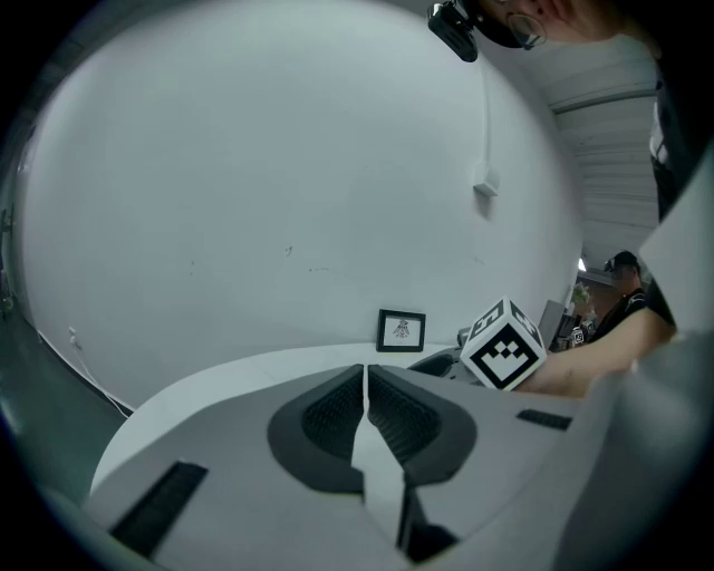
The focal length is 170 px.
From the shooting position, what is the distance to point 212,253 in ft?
1.047

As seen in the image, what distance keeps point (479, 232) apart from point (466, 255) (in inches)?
3.84

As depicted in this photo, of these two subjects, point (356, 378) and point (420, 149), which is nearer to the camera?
point (356, 378)

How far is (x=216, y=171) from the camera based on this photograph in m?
0.275

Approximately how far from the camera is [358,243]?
0.403 meters

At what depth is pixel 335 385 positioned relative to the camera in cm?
8.3

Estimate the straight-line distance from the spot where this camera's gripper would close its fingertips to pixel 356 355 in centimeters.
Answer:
31.6

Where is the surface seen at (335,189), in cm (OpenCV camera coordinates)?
(-5.5, -22.2, 35.8)

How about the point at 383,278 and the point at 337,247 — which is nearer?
the point at 337,247

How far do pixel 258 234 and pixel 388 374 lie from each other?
38.5 centimetres

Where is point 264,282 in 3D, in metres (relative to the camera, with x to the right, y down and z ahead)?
(-0.222, -0.005, 0.367)

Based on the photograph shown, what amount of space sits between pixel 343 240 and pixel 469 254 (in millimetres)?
415

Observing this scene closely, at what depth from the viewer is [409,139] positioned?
0.362 m

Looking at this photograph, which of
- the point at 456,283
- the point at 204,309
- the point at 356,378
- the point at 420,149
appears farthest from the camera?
the point at 456,283

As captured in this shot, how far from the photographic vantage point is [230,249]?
0.329m

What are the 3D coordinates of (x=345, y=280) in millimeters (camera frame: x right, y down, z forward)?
(-34, -10, 416)

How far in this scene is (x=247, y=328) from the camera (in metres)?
0.377

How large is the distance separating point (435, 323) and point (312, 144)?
0.616 metres

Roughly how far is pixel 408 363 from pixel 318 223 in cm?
41.4

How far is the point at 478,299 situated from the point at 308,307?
0.591 metres

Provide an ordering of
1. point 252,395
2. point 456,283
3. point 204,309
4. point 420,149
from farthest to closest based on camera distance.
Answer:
point 456,283
point 420,149
point 204,309
point 252,395

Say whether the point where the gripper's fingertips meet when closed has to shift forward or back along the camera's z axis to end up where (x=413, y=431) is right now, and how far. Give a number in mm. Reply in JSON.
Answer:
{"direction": "back", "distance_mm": 48}

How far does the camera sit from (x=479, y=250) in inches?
19.83

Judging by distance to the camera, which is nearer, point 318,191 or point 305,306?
point 318,191

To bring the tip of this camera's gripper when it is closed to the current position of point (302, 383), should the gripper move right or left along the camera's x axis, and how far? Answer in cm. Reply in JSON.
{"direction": "left", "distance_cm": 3.9}

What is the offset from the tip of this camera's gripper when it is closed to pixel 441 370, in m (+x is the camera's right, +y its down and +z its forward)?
(0.120, 0.082, 0.122)

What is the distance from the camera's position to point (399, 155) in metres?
0.369
